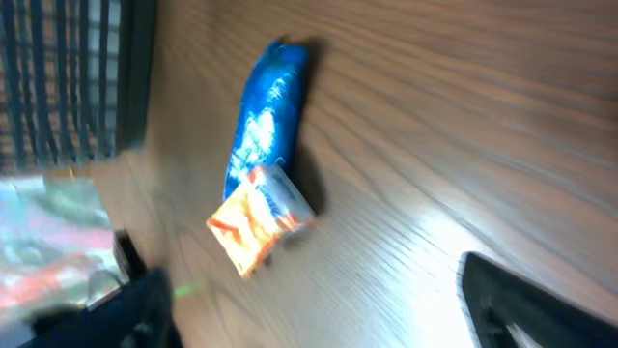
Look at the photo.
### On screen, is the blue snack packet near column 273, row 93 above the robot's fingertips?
yes

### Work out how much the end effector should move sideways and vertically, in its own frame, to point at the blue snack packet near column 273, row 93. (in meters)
left: 0.024 and up: 0.031

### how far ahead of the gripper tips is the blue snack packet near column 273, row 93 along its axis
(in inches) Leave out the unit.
5.9

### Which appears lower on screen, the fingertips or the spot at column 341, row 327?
the spot at column 341, row 327

